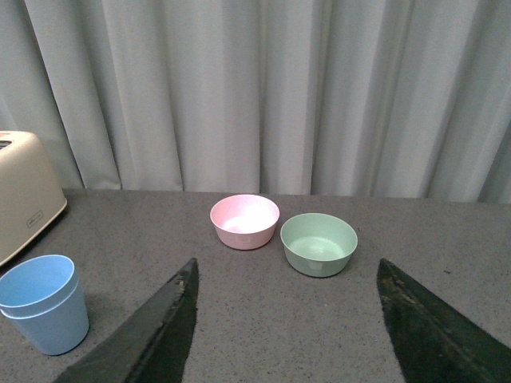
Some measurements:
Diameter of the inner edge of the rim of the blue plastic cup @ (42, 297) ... 2.8 inches
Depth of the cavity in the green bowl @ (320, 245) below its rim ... 1.8 inches
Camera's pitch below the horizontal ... 29°
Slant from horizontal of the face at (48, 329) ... 83°
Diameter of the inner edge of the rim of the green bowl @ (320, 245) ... 4.4 inches
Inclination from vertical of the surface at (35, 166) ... 2°
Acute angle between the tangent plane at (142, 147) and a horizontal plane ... 80°
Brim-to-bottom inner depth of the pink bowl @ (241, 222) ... 1.8 inches
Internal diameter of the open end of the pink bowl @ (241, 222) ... 4.6 inches
